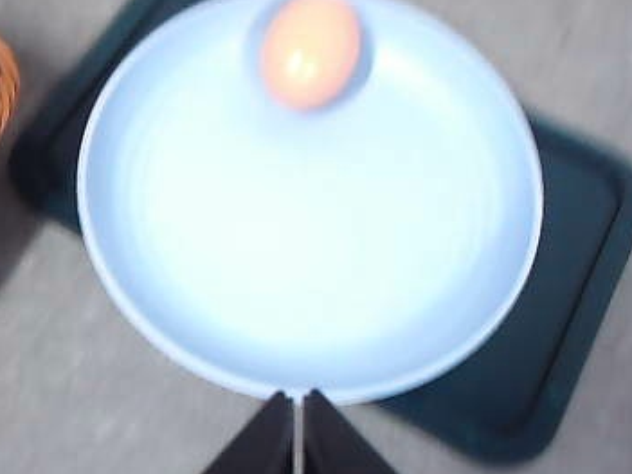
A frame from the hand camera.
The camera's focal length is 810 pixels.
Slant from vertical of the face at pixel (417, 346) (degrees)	46 degrees
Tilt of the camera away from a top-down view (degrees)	23 degrees
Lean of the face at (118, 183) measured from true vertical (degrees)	49 degrees
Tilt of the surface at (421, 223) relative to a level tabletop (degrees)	5 degrees
